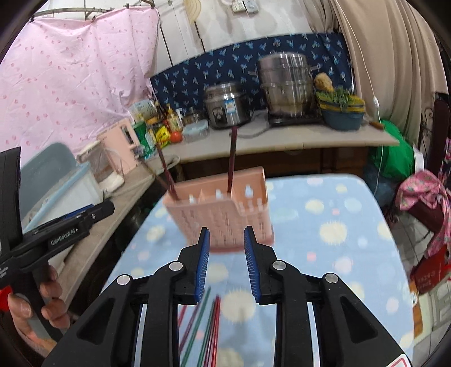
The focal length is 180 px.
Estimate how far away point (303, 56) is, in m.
0.578
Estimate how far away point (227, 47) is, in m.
0.859
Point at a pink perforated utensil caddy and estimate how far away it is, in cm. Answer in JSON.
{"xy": [205, 204], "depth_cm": 28.1}
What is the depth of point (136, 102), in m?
1.021
